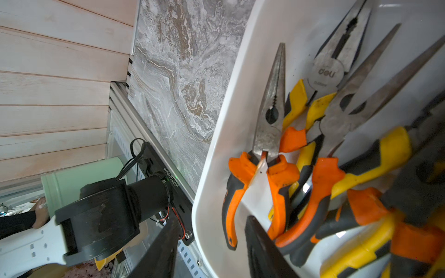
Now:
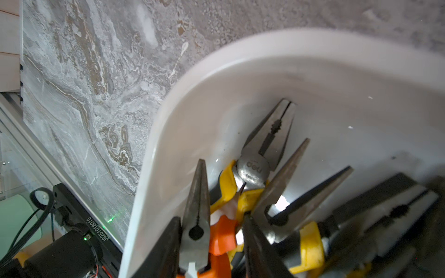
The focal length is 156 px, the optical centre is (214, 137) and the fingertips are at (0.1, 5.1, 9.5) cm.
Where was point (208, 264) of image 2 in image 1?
[278, 158]
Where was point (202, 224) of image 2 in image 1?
[278, 105]
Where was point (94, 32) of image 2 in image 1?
[187, 11]
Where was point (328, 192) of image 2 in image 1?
[417, 66]
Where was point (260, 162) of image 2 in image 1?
[333, 66]
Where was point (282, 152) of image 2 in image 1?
[356, 50]
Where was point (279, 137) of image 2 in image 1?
[355, 34]
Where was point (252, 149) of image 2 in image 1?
[325, 55]
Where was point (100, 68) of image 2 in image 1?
[188, 38]
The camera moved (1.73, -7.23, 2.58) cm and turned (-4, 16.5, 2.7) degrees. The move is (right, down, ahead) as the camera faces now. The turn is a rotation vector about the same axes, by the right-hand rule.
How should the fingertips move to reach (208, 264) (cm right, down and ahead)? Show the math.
Same point in image 1: (278, 158)
Lens distortion: small
Without the rotation = (278, 158) rotated by (4, -16.5, -2.7) degrees = (230, 144)
Disparity in y = 144 - 264 = -120 px
Pixels from centre = 144 - 137 = 7 px
Depth = (focal length * move down - pixels from centre * move ahead) / disparity = (156 * (-7.23) - 7 * 2.58) / (-120) = (-1127.88 - 18.06) / (-120) = -1145.94 / (-120) = 9.5 cm
Right of the camera: about -0.4 cm
Down from the camera: about 7.2 cm
From the fingertips = (right, down, depth) - fingertips = (-0.4, 7.2, 9.5) - (0.1, 5.1, 9.5) = (-0.5, 2.1, 0.0) cm
Between the fingers? no
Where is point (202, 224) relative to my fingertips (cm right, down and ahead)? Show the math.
Same point in image 1: (278, 105)
Lens distortion: small
Without the rotation = (278, 105) rotated by (4, -16.5, -2.7) degrees = (229, 94)
Disparity in y = 94 - 224 = -130 px
Pixels from centre = 94 - 137 = -43 px
Depth = (focal length * move down - pixels from centre * move ahead) / disparity = (156 * (-7.23) - (-43) * 2.58) / (-130) = (-1127.88 - (-110.94)) / (-130) = -1016.94 / (-130) = 7.8 cm
Right of the camera: about -0.6 cm
Down from the camera: about 4.1 cm
From the fingertips = (right, down, depth) - fingertips = (-0.6, 4.1, 7.8) - (0.1, 5.1, 9.5) = (-0.7, -1.0, -1.7) cm
Between the fingers? maybe
